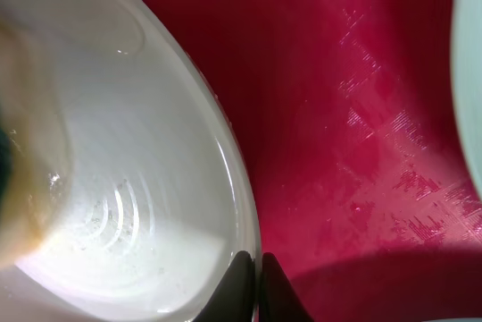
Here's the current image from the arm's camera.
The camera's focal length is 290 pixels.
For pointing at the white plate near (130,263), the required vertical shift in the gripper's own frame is down.
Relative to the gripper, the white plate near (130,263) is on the left.
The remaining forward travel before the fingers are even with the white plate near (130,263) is 0.024 meters.
